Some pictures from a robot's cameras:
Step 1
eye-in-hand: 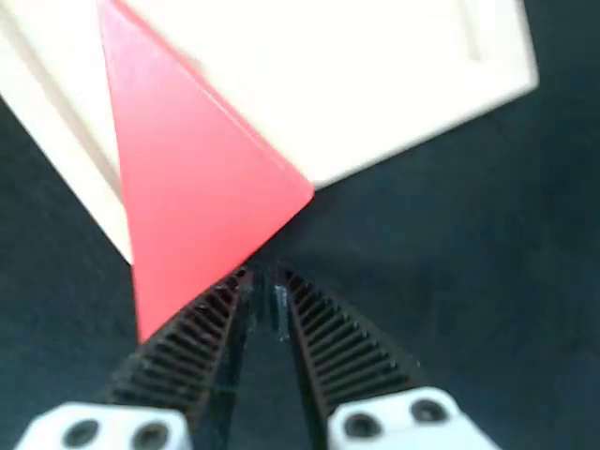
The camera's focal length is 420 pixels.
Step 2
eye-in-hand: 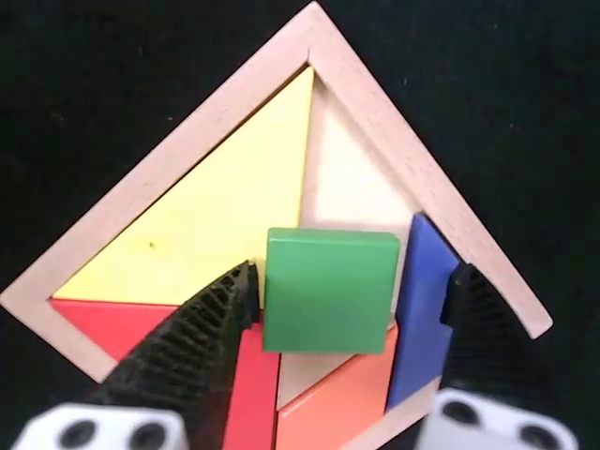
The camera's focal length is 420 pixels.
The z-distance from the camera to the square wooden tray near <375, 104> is 118 mm.
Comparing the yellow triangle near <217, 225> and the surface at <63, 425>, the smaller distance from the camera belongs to the surface at <63, 425>.
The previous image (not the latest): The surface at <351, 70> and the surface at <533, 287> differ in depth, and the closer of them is the surface at <351, 70>.
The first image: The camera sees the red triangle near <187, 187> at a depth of 125 mm.
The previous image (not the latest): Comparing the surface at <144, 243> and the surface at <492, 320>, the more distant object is the surface at <492, 320>.
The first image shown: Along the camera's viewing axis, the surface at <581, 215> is 138 mm out.
